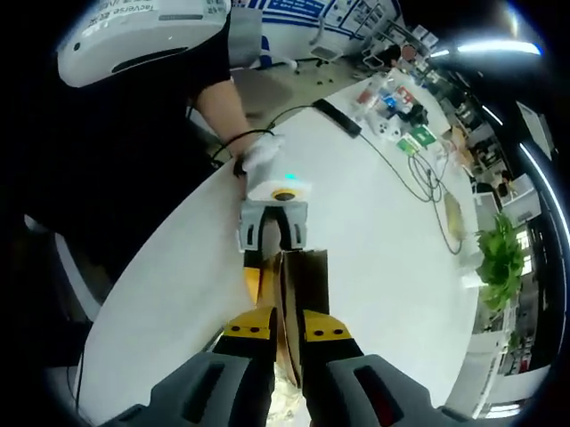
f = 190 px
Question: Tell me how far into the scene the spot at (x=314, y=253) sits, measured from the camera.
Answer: Around 14.1 cm.

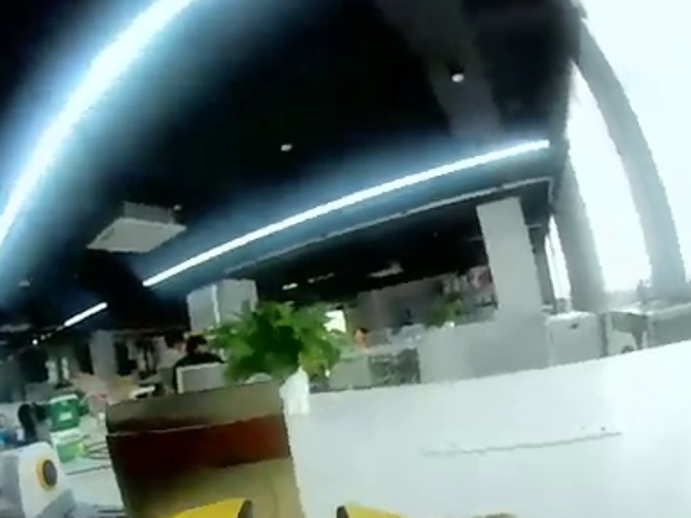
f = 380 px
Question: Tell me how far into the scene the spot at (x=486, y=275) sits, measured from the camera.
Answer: Around 583.8 cm.

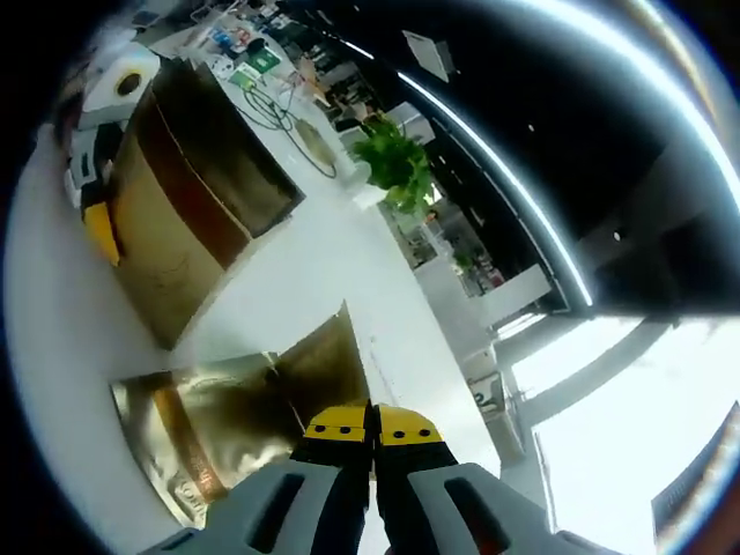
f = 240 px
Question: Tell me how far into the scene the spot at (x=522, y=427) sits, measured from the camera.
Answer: Around 156.3 cm.

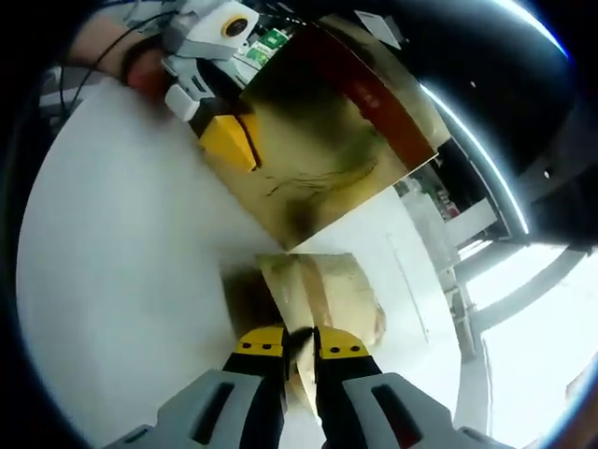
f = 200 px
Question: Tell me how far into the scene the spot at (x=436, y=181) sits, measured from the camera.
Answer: Around 477.6 cm.

